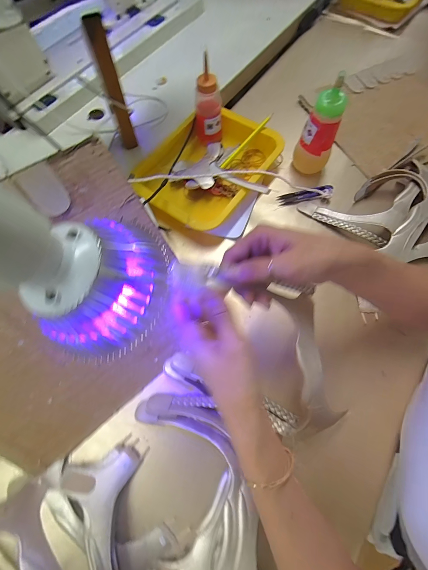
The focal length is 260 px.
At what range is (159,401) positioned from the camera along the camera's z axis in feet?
1.14

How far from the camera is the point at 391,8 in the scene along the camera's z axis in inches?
26.27

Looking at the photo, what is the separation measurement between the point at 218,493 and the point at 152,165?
499mm

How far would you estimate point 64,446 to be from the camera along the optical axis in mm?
333

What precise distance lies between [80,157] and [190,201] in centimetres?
22.6

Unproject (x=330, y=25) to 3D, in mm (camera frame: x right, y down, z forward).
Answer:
(305, -678, 674)

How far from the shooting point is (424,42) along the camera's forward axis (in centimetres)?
60.1

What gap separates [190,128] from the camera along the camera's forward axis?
1.651 feet

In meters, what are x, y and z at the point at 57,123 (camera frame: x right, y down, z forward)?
(-0.300, -0.311, 0.497)

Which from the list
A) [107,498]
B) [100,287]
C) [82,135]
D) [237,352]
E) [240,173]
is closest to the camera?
[100,287]

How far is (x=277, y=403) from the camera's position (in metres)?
0.35

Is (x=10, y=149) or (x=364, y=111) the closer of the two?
(x=10, y=149)

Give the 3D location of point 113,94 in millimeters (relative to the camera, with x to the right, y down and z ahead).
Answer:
(-155, -293, 397)

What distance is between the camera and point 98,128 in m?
0.51

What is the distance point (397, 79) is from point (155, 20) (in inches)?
22.22

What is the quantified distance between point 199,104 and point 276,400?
0.51 m

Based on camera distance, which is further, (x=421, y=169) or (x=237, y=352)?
(x=421, y=169)

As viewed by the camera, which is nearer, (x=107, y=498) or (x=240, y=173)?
(x=107, y=498)

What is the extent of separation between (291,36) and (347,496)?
932 mm

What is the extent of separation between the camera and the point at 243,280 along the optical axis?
235 mm

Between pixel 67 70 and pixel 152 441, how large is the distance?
2.970 feet

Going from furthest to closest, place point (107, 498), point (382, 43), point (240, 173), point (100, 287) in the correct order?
1. point (382, 43)
2. point (240, 173)
3. point (107, 498)
4. point (100, 287)

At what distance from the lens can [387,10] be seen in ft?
2.21
